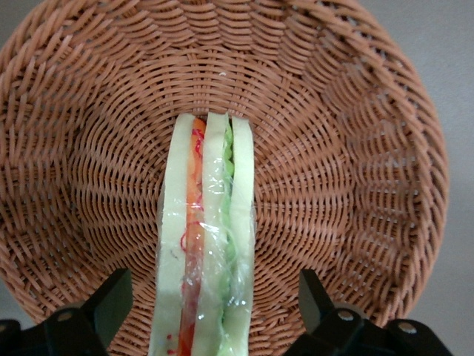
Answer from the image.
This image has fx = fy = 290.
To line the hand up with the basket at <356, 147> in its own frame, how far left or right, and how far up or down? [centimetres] 9.0 right, 6.9 up
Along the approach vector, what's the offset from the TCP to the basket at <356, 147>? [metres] 0.038
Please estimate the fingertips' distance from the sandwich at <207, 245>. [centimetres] 2.8
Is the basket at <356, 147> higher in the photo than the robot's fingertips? yes
